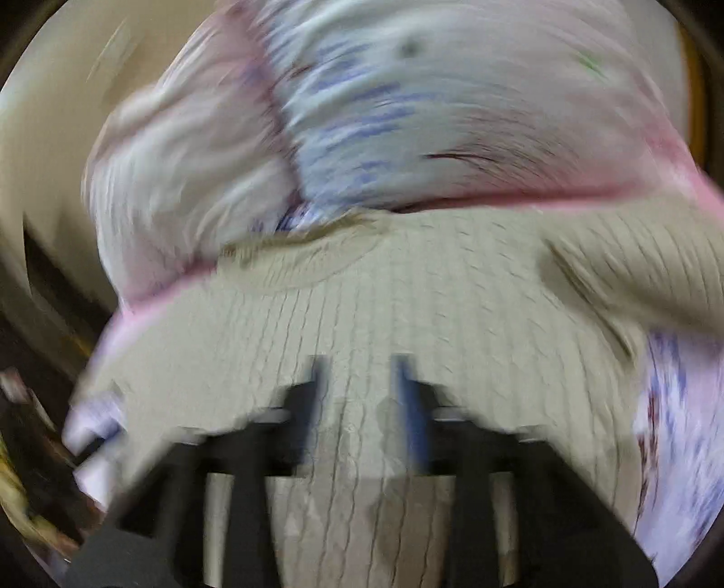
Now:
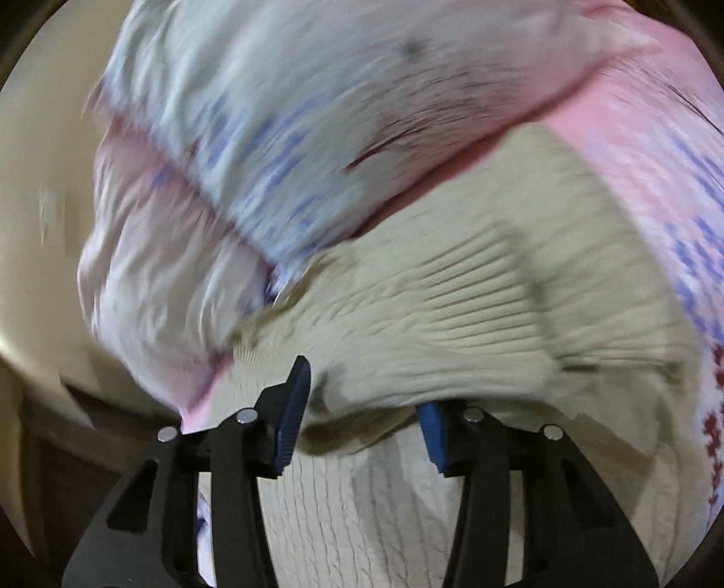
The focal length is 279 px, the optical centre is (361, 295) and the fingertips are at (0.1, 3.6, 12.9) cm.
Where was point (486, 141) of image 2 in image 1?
[529, 195]
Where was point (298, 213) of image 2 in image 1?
[362, 168]
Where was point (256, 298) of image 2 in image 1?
[272, 222]
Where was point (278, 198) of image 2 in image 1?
[354, 147]
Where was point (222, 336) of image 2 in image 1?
[218, 241]
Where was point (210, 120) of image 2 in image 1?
[339, 56]
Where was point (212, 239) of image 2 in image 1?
[266, 150]
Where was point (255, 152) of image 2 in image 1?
[363, 102]
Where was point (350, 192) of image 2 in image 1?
[415, 176]
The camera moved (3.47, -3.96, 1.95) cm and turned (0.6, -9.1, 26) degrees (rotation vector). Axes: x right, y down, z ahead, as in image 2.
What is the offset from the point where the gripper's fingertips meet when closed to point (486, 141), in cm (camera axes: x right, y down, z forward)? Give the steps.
Same point in image 1: (529, 195)
Lens distortion: too large to triangulate
Estimated depth ≈ 14.0 cm
Right of the camera ≈ 7.7 cm
Down from the camera ≈ -9.5 cm
From the fingertips = (right, down, depth) - fingertips = (7.7, -9.5, 14.0) - (0.1, 3.6, 12.9) = (7.6, -13.1, 1.1) cm
Between the fingers? no
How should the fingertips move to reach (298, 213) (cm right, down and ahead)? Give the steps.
Same point in image 1: (362, 168)
Lens distortion: small
Corrected for the turn = (362, 168) rotated by (-0.6, 9.1, -26) degrees = (350, 174)
Shift in x = 350 - 298 = 52 px
Pixels from centre = 350 - 361 = -11 px
Depth = (focal length × move right - pixels from centre × move ahead) / shift = (279 × 3.47 - (-11) × 1.95) / 52 = (968.13 - (-21.45)) / 52 = 989.58 / 52 = 19.0 cm
Right of the camera ≈ -4.5 cm
Down from the camera ≈ -5.9 cm
From the fingertips = (right, down, depth) - fingertips = (-4.5, -5.9, 19.0) - (0.1, 3.6, 12.9) = (-4.6, -9.5, 6.1) cm
Between the fingers? no
